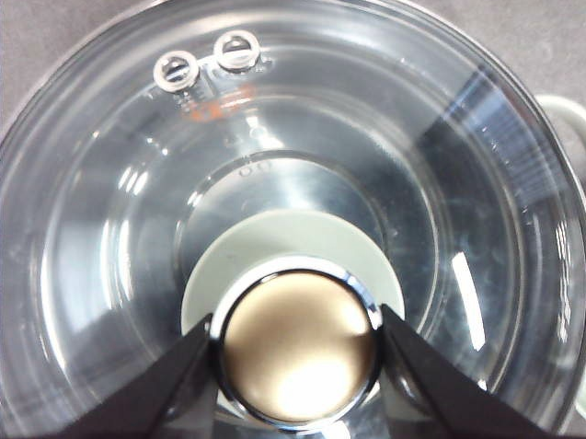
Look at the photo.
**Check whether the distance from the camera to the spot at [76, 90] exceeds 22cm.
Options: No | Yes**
No

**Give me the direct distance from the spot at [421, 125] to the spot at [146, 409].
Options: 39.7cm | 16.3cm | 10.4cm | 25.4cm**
16.3cm

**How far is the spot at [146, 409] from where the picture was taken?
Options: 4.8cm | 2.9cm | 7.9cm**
7.9cm

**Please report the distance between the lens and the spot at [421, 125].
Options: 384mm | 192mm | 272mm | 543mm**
192mm

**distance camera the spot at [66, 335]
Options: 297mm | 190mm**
190mm

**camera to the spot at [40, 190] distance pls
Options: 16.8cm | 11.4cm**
16.8cm

